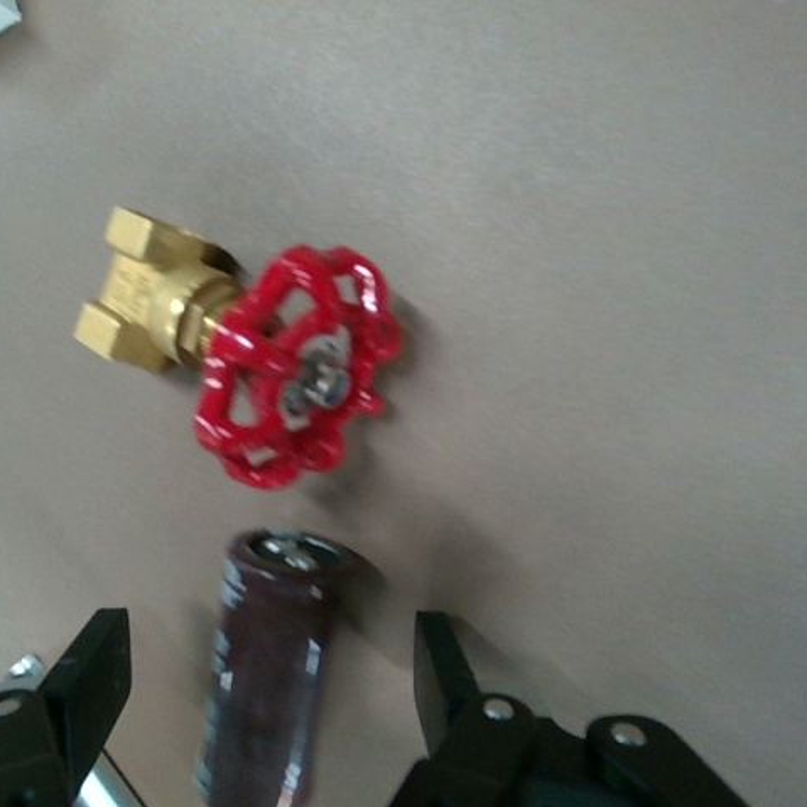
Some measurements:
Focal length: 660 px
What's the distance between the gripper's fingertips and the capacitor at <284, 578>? My estimate: 4.0 cm.
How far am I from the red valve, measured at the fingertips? It measures 8.1 cm.
